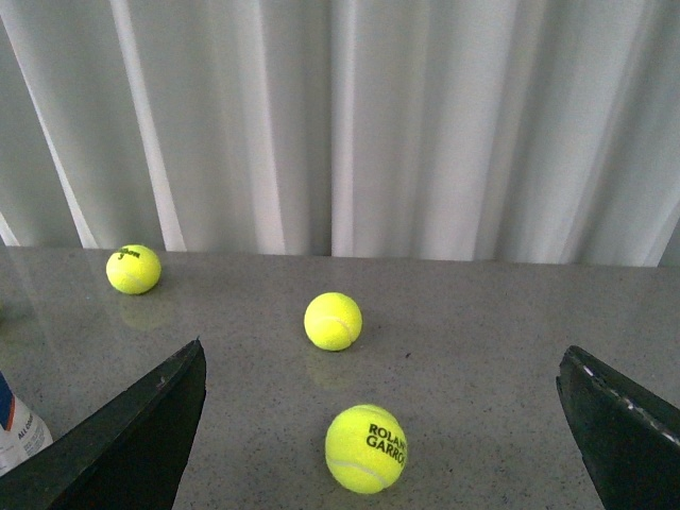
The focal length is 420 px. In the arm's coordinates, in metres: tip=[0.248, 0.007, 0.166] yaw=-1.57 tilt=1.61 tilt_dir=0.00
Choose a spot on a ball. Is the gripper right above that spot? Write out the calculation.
Ball: pixel (367, 451)
Where the gripper would land: below the image
Offset right in the image ≈ 0.006 m
Offset up in the image ≈ 0.141 m
Image right, in the arm's axes = (cos(yaw), sin(yaw)) = (cos(-1.57), sin(-1.57)) = (0.001, -1.000)
Image up, in the arm's axes = (-sin(yaw), cos(yaw)) = (1.000, 0.001)
Move = offset right × image right + offset up × image up = 0.006 × (0.001, -1.000) + 0.141 × (1.000, 0.001) = (0.141, -0.006) m
Goal = tip + move = (0.248, 0.007) + (0.141, -0.006) = (0.389, 0.001) m
Distance to move = √(0.141² + (-0.006)²) = 0.141 m
Lined up (within 0.02 m)? 0.141 ≥ 0.02, so no
